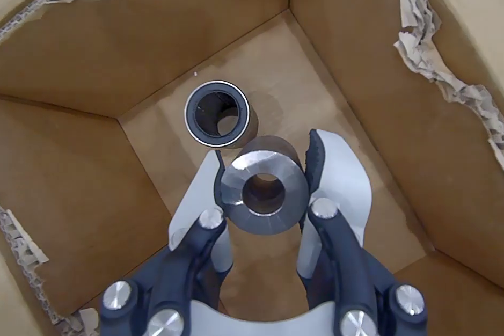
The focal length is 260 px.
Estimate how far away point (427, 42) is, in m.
0.114
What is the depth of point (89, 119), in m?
0.228
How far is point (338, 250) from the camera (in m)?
0.074
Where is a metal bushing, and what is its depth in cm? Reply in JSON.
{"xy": [219, 115], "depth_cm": 25.0}
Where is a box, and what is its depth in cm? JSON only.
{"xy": [352, 14], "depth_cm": 15.7}
